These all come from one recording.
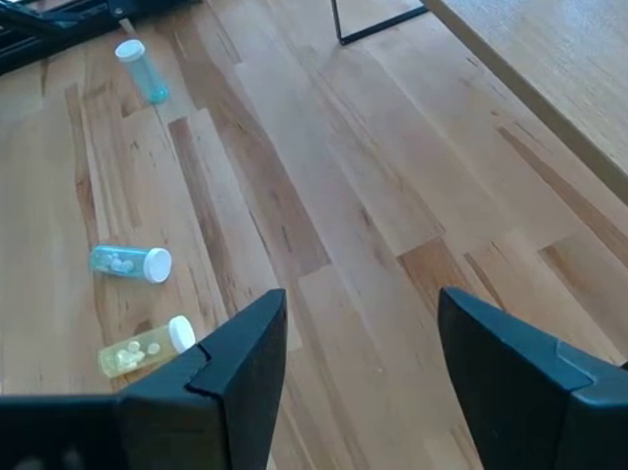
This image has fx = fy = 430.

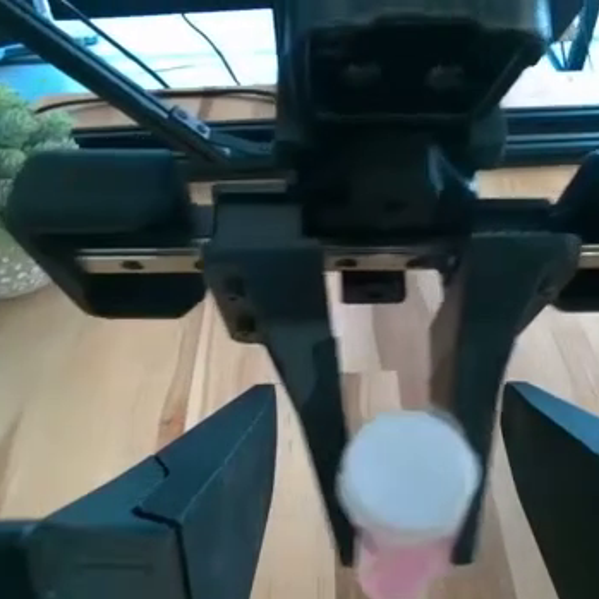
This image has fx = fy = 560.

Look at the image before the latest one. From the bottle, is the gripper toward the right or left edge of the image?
right

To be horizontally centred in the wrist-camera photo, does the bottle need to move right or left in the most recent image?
left

